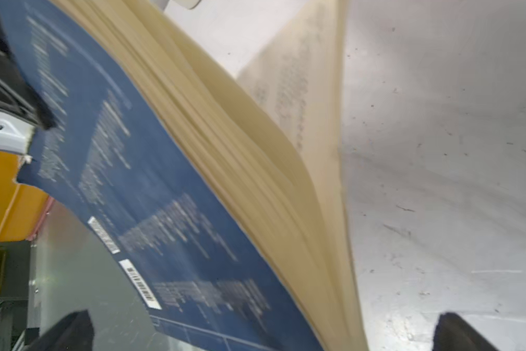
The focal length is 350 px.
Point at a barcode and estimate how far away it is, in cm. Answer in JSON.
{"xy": [137, 280], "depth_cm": 18.2}
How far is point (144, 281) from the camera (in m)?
0.177
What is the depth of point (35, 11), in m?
0.086
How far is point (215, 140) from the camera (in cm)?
8.6
